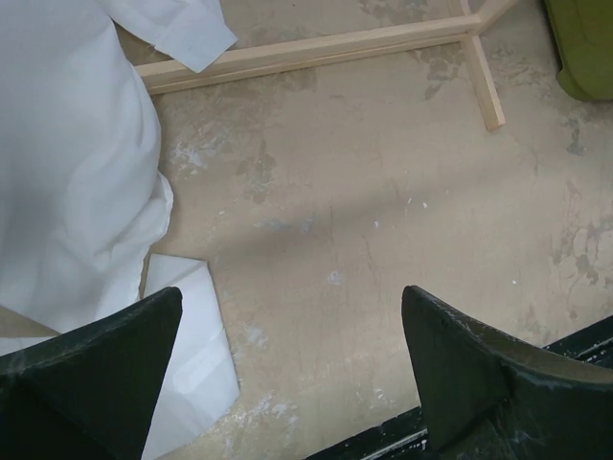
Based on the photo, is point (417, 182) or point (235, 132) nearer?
point (235, 132)

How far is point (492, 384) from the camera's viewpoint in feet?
0.252

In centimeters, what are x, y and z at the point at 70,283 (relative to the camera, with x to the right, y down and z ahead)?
(-23.0, 4.8, 35.2)

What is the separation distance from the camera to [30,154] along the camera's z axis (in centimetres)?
32.9

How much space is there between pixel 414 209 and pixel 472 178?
0.324ft

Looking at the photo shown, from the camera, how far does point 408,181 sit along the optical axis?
47.0cm

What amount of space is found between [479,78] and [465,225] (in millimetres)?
199

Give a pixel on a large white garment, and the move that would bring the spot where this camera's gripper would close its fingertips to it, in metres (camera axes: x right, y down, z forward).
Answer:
[67,172], offset (-0.215, -0.080, 0.189)

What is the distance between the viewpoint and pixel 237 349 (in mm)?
402

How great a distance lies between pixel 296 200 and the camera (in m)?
0.433

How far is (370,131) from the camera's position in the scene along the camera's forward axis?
0.463 m

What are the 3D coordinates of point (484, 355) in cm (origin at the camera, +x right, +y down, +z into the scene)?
(3.8, 2.7, 8.1)

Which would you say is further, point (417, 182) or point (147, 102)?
point (417, 182)

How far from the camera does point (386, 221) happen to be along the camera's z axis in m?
0.458

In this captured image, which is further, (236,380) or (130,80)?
(236,380)

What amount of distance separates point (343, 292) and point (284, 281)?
0.232 ft

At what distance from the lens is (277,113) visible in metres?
0.436

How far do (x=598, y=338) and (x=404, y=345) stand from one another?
30.5 cm
